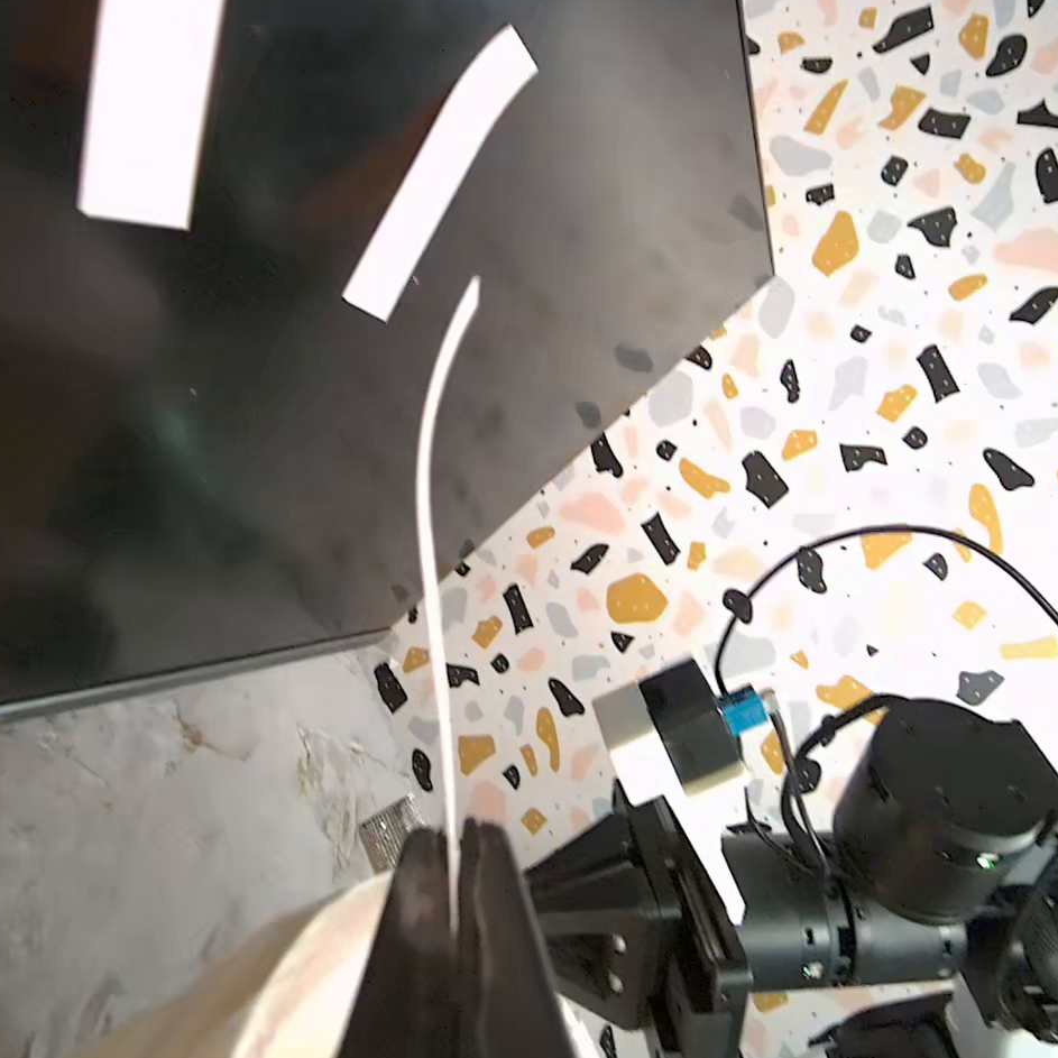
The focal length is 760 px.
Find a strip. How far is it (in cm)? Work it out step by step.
Position in the image: (502, 66)
Opposite edges: (358, 308), (519, 37)
Apparent span = √((519 − 358)² + (308 − 37)²) = 315 px
Real span ≈ 8.1 cm
Depth = focal length × real span / apparent span = 760 × 8.1 / 315 = 19.5 cm
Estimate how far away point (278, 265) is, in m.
0.191
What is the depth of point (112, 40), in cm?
12.4
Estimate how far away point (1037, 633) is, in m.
0.693
